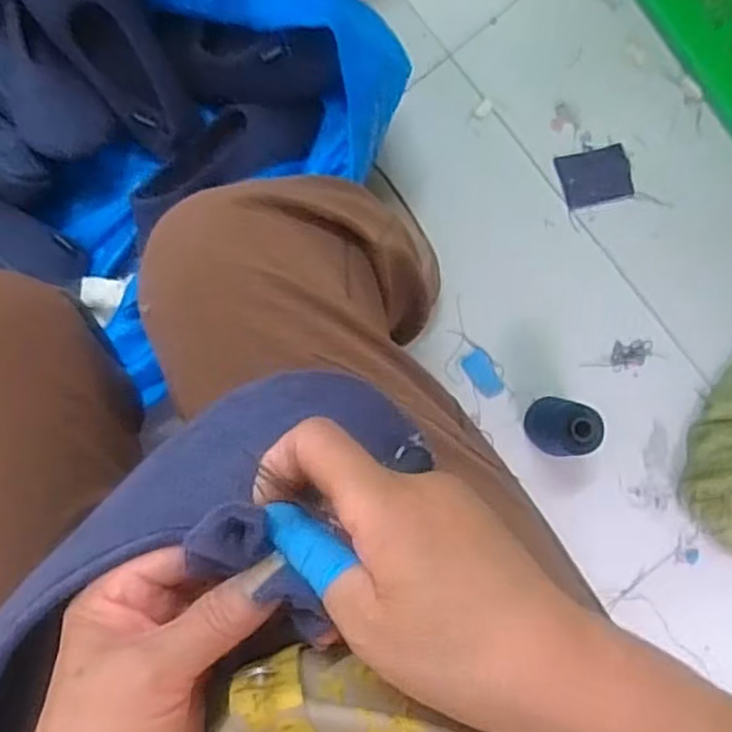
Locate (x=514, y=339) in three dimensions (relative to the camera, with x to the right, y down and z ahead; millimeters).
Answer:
(171, -28, 840)

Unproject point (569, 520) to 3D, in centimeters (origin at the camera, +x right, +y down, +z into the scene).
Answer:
(23.6, 18.2, 82.7)

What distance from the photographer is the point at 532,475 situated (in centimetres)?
82.4

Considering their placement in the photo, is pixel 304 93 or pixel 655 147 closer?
pixel 304 93

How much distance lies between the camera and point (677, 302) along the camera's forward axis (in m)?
0.846

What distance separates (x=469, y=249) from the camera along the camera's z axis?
2.756 feet

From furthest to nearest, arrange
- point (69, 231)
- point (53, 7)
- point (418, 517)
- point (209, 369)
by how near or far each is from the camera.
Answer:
point (69, 231)
point (53, 7)
point (209, 369)
point (418, 517)

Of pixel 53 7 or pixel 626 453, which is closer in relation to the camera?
pixel 53 7

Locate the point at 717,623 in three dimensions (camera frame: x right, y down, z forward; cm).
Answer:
(40.8, 30.2, 82.7)

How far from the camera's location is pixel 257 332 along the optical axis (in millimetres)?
341

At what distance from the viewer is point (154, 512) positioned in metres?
0.283

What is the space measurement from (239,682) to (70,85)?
72.1cm

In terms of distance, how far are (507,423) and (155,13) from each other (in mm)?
577

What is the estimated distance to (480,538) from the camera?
0.237 meters

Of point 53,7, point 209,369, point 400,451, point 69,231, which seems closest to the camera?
point 400,451

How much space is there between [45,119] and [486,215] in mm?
494

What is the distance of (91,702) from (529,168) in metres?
0.756

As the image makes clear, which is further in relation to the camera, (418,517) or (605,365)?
(605,365)

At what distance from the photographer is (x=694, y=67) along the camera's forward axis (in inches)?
34.00

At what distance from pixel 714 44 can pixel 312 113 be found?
1.537 ft

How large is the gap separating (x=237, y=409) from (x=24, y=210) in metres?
0.630

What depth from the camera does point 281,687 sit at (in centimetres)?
27.1

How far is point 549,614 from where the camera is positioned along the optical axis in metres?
0.222
